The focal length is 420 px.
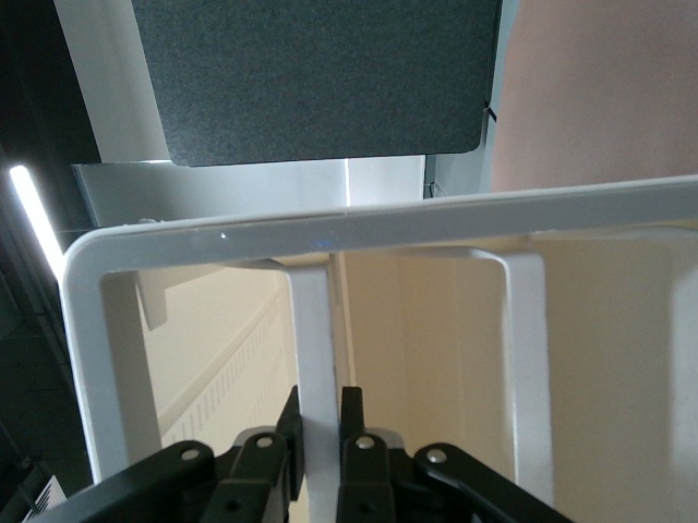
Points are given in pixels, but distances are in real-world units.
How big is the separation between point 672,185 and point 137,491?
163 mm

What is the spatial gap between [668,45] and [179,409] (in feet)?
1.15

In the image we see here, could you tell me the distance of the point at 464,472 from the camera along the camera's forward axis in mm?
104

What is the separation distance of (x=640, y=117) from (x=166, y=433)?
1.144 feet

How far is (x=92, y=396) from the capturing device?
0.12 meters

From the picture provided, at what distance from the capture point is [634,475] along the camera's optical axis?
7.23 inches

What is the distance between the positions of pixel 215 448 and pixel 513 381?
0.15 m

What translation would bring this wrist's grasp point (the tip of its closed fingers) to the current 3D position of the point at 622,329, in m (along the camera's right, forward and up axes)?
(0.125, 0.014, 0.035)

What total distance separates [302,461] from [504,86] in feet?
1.72

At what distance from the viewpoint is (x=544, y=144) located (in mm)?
432

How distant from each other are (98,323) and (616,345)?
19.8 centimetres

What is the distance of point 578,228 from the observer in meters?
0.12

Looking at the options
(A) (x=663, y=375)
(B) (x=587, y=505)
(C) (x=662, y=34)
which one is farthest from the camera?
(C) (x=662, y=34)

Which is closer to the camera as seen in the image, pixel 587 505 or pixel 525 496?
pixel 525 496

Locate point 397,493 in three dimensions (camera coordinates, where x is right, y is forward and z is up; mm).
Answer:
(11, 107, -58)

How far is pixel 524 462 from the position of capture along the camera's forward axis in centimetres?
13.8

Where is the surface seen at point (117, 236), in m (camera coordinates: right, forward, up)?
(-0.067, 0.119, 0.008)

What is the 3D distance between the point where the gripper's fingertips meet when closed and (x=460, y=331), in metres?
0.07

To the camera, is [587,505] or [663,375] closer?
[663,375]

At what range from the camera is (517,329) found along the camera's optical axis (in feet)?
0.43

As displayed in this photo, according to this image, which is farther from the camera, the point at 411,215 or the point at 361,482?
the point at 411,215

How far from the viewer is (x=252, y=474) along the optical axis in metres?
0.10

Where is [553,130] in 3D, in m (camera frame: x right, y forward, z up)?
(0.198, 0.414, 0.134)

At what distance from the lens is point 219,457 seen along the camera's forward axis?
0.12 meters

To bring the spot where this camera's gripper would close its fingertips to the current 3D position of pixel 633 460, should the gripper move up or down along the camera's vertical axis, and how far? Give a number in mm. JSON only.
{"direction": "down", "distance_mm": 23}

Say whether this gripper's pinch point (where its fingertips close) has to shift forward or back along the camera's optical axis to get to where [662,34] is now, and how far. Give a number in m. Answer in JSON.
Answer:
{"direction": "forward", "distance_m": 0.109}

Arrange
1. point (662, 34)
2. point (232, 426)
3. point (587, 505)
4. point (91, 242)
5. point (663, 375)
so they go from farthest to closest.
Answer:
point (662, 34) > point (232, 426) > point (587, 505) > point (663, 375) > point (91, 242)
